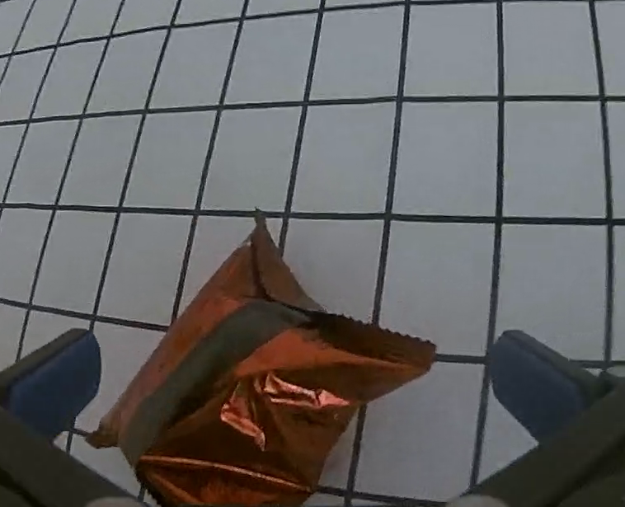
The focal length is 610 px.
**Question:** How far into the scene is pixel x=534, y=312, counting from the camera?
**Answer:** Roughly 186 mm

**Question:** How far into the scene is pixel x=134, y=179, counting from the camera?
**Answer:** Roughly 253 mm

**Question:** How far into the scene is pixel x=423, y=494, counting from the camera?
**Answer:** Roughly 180 mm

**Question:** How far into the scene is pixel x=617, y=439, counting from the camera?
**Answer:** Roughly 70 mm

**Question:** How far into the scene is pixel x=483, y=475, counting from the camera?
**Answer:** Roughly 176 mm

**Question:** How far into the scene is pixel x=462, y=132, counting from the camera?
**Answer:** Roughly 213 mm

